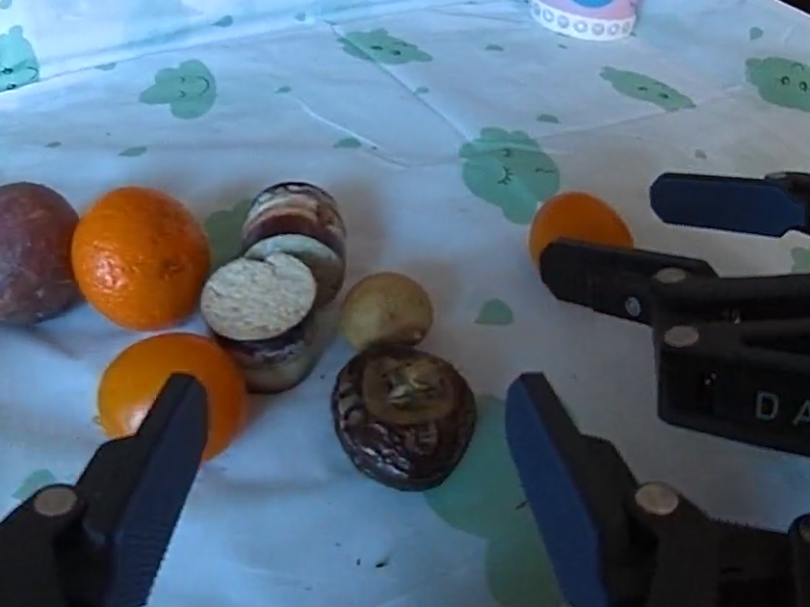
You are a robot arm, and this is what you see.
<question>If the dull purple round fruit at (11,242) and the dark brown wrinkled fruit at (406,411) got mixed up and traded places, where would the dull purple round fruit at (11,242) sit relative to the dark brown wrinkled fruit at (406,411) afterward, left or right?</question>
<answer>Right</answer>
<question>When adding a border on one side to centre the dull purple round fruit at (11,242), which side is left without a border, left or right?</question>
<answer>Right</answer>
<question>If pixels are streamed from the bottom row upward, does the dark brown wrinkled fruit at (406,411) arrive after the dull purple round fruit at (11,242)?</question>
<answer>No</answer>
